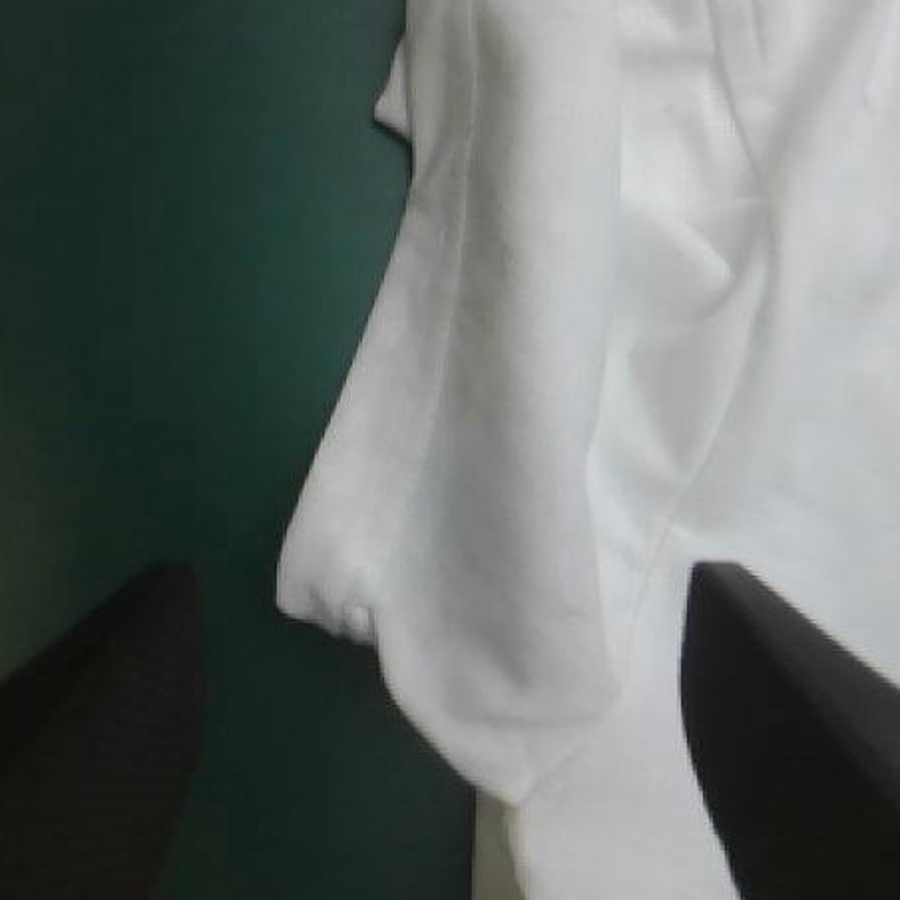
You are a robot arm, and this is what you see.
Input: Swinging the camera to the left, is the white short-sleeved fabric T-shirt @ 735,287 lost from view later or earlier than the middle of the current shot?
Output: Earlier.
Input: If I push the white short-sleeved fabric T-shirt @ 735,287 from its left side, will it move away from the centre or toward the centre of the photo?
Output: Away from the centre.
